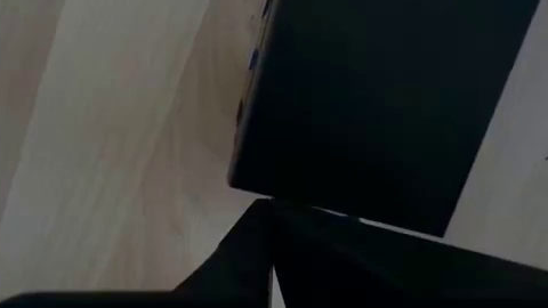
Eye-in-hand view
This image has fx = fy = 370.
Please identify which of point (249, 254) and point (6, 42) is nearest the camera.
(A) point (249, 254)
(B) point (6, 42)
Answer: A
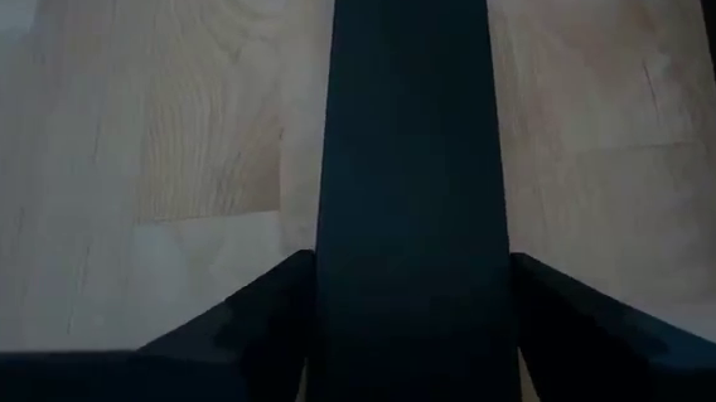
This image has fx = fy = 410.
Please identify which of point (318, 87) and point (485, 187) is nearest the camera.
(A) point (485, 187)
(B) point (318, 87)
Answer: A
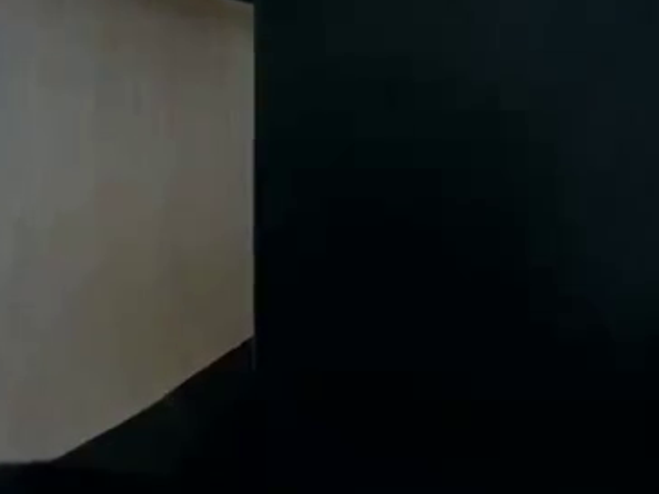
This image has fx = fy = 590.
Please identify which of point (283, 38) and point (234, 95) is nearest the camera.
(A) point (234, 95)
(B) point (283, 38)
Answer: B
